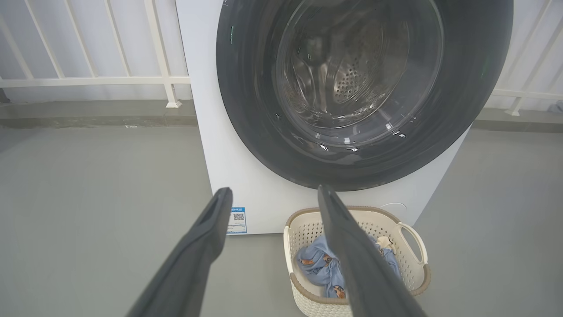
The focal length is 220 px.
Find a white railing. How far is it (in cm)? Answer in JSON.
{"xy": [165, 79], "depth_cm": 110.5}
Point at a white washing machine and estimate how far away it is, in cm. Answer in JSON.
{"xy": [343, 85], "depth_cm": 44.5}
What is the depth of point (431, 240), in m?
0.62
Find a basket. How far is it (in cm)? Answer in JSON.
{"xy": [380, 223], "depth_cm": 54.8}
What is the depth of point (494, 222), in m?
0.69
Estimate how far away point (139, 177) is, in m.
0.81
